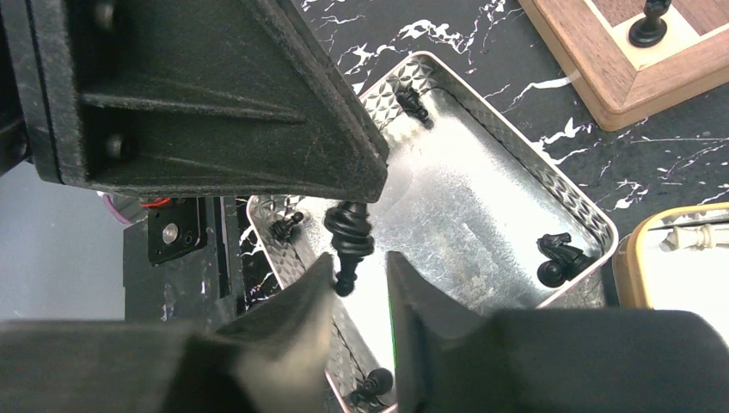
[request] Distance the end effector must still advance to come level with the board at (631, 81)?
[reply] 10.9cm.
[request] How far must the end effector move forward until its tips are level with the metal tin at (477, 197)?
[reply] 8.6cm.
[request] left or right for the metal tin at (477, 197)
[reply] Right.
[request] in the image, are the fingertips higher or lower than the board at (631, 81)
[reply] Lower.
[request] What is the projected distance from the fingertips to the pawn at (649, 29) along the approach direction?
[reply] 12.7cm.
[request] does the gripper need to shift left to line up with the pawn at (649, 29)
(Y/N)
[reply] N.
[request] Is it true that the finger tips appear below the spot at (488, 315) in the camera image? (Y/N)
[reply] N.
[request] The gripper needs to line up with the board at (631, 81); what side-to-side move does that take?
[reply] 15.6cm to the right.
